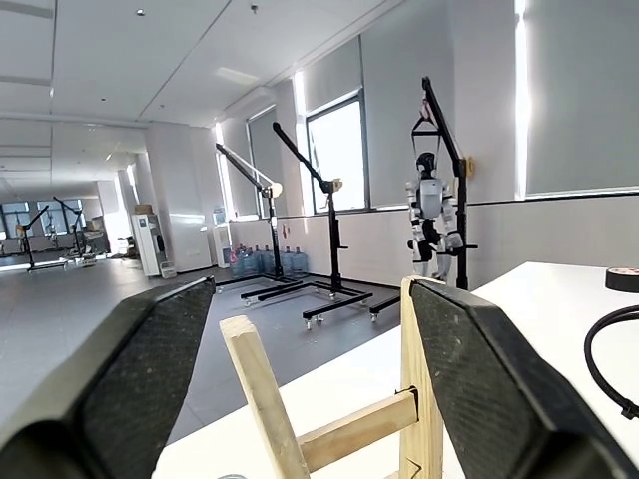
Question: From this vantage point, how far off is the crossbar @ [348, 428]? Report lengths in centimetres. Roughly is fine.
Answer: 19

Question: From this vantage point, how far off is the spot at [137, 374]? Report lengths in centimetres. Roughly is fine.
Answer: 6

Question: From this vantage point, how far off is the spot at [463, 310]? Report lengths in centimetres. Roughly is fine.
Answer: 7

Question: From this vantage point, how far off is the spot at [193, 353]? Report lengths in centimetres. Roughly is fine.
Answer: 9

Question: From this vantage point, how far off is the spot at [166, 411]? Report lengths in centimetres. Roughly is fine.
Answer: 8

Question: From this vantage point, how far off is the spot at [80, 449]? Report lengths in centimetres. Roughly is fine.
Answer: 5

